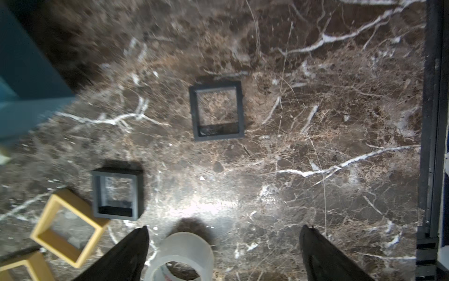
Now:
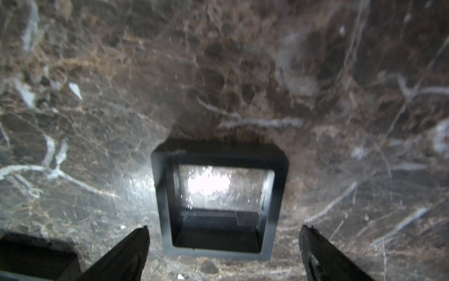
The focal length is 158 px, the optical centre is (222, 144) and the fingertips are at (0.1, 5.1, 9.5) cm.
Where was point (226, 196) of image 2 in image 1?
[221, 115]
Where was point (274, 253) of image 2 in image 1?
[252, 148]
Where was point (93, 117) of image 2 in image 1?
[161, 84]
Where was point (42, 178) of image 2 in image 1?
[134, 120]
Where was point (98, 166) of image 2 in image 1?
[161, 108]
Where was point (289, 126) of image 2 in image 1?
[242, 75]
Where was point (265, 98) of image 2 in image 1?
[230, 65]
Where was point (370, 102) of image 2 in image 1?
[271, 59]
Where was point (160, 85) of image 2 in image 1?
[189, 66]
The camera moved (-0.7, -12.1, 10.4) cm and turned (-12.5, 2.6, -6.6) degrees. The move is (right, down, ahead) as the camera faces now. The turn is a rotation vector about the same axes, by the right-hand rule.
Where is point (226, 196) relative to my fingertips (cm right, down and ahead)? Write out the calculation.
Same point in image 1: (221, 115)
Lens distortion: small
Without the rotation = (221, 115) rotated by (12.5, -2.6, 6.6) degrees = (219, 77)
Disparity in y = 77 - 196 = -119 px
Pixels from centre = 77 - 144 = -67 px
Depth = (focal length * move down - pixels from centre * move ahead) / disparity = (158 * (-12.1) - (-67) * 10.4) / (-119) = (-1911.8 - (-696.8)) / (-119) = -1215 / (-119) = 10.2 cm
Right of the camera ~ 0.3 cm
Down from the camera ~ 3.1 cm
Offset = (right, down, depth) - fingertips = (0.3, 3.1, 10.2) - (0.1, 5.1, 9.5) = (0.2, -2.0, 0.7) cm
Is that point where the fingertips would close? maybe
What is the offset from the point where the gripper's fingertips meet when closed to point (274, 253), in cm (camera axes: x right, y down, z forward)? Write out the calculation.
Same point in image 1: (252, 148)
Lens distortion: small
Without the rotation = (252, 148) rotated by (12.5, -2.6, 6.6) degrees = (246, 116)
Disparity in y = 116 - 253 = -137 px
Pixels from centre = 116 - 144 = -28 px
Depth = (focal length * move down - pixels from centre * move ahead) / disparity = (158 * (-12.1) - (-28) * 10.4) / (-137) = (-1911.8 - (-291.2)) / (-137) = -1620.6 / (-137) = 11.8 cm
Right of the camera ~ 4.0 cm
Down from the camera ~ 7.6 cm
Offset = (right, down, depth) - fingertips = (4.0, 7.6, 11.8) - (0.1, 5.1, 9.5) = (3.9, 2.5, 2.3) cm
Is that point where the fingertips would close? no
